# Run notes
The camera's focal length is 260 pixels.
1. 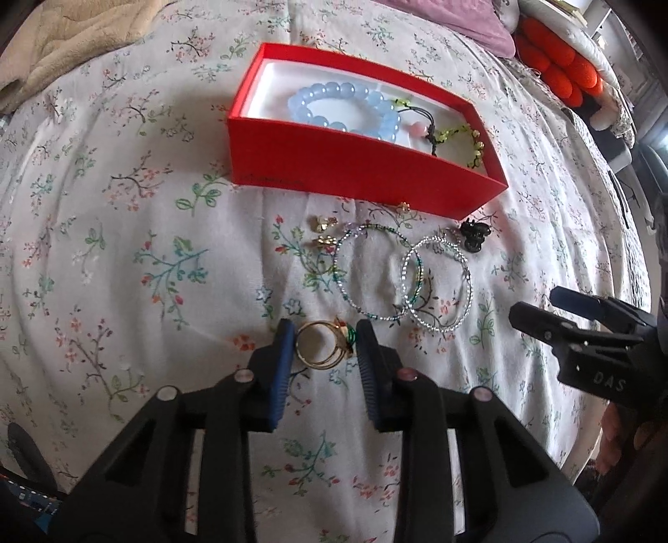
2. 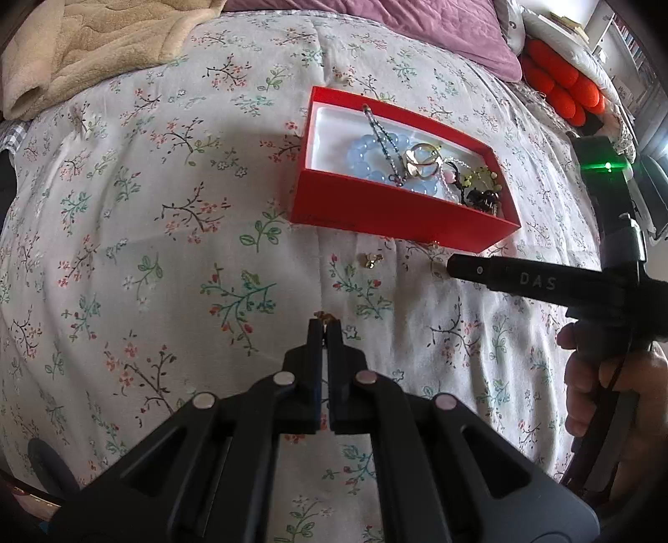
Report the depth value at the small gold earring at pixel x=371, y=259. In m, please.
0.182
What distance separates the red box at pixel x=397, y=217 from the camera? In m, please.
0.171
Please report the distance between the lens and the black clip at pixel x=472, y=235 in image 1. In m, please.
0.174
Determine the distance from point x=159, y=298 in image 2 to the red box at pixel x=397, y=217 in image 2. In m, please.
0.169
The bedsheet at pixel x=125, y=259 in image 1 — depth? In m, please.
0.121
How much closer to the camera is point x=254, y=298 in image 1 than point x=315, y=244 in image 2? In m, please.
0.044
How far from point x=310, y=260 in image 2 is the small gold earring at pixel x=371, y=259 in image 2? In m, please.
0.044
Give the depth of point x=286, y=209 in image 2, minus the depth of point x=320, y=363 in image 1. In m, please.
0.053
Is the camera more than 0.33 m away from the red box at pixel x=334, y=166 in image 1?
no
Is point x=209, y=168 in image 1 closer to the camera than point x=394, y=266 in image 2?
yes
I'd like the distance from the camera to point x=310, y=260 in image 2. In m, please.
0.173
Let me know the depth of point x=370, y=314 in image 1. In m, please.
0.144
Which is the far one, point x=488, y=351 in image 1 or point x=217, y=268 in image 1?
point x=488, y=351 in image 1
